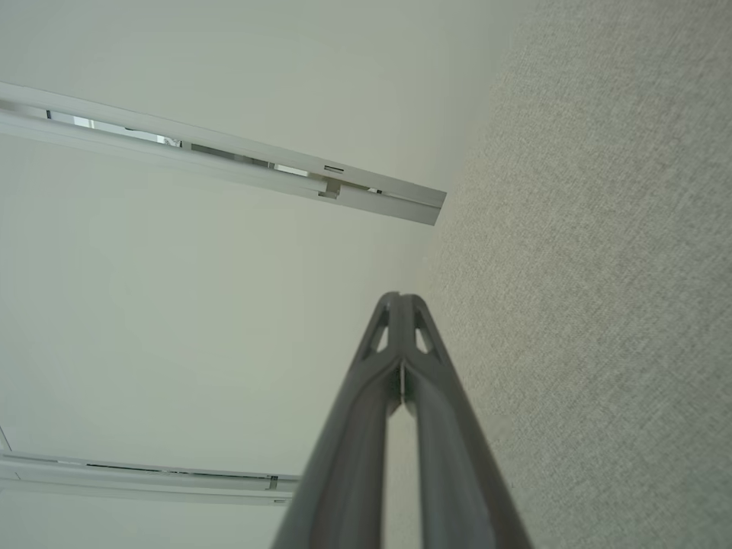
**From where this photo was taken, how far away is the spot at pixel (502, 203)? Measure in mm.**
~279 mm

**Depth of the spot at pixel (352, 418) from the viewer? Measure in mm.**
~67 mm

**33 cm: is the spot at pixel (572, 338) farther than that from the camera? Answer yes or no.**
No

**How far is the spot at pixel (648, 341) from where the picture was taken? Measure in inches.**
~5.7 in

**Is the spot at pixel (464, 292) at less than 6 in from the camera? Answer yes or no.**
No

